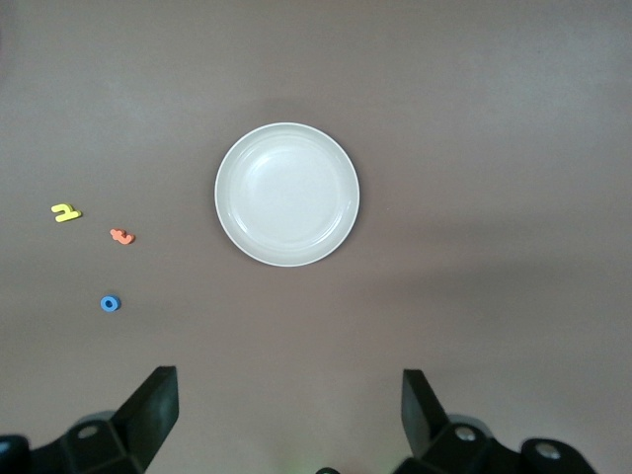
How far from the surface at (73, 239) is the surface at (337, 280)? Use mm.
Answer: 395
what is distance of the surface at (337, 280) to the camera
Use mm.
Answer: 575
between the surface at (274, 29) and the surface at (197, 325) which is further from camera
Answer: surface at (197, 325)
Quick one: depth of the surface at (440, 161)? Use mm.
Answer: 540
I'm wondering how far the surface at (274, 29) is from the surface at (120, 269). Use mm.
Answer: 406
